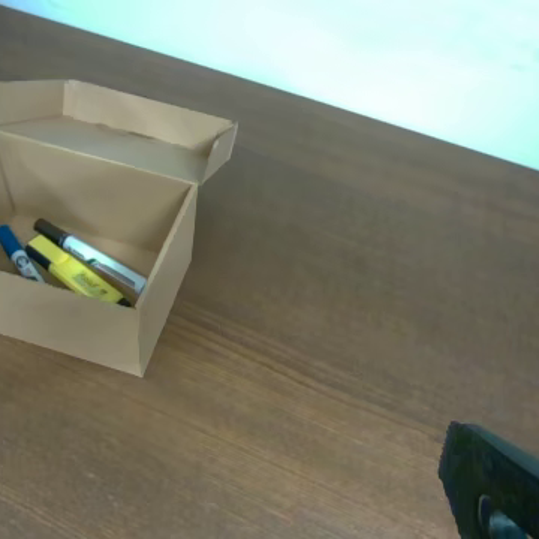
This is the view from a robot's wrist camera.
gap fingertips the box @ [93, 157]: 14.0 inches
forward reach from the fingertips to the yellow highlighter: 12.7 inches
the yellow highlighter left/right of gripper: left
